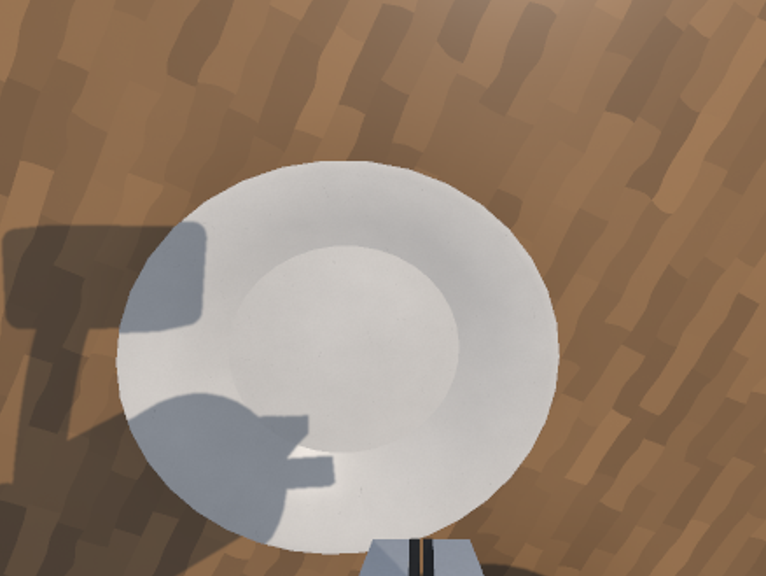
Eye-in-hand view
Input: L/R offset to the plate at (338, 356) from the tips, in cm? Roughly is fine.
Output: 3 cm left.
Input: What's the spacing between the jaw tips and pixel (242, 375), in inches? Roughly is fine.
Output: 5 in.
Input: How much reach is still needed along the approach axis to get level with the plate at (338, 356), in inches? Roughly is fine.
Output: 5 in.
